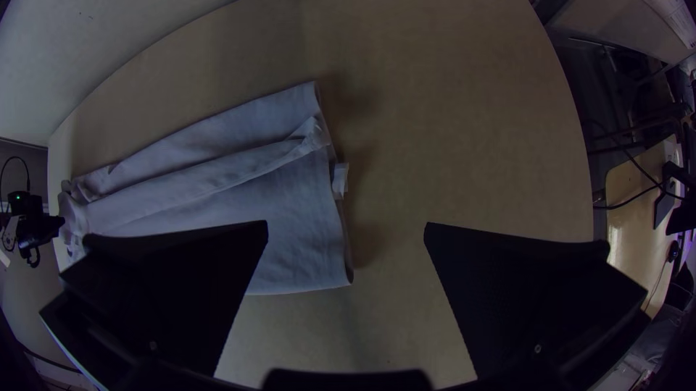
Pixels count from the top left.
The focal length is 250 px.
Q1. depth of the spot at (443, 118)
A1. It's roughly 222 mm from the lens.

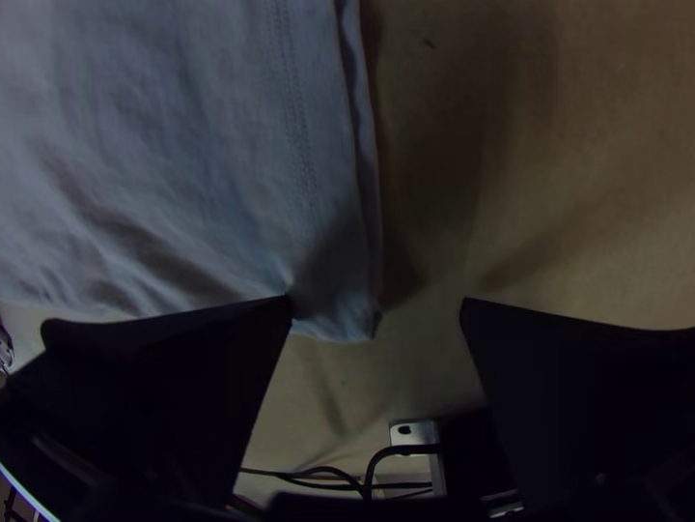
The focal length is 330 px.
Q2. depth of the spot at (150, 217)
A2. It's roughly 106 mm from the lens.

